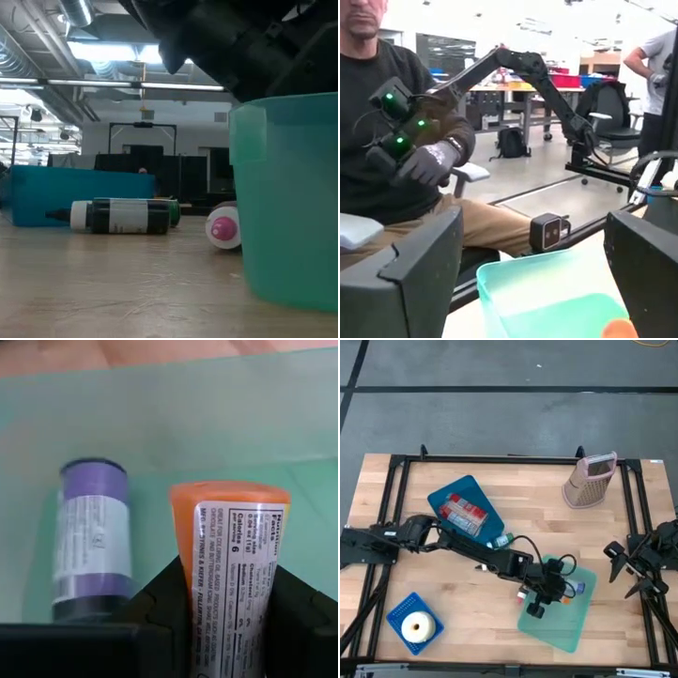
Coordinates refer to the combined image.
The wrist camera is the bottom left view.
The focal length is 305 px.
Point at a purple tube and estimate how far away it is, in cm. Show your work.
Position in the image: (92, 543)
Edges: (56, 539), (129, 539)
Size in pixels = 129 − 56 = 73 px
Physical size ≈ 3.2 cm
Distance = focal length × physical size ÷ size in pixels = 305 × 3.2 ÷ 73 = 13.4 cm
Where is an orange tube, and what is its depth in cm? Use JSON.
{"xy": [229, 574], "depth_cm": 7.1}
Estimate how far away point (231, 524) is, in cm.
7.0
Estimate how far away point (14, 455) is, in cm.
20.5
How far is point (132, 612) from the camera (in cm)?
6.3
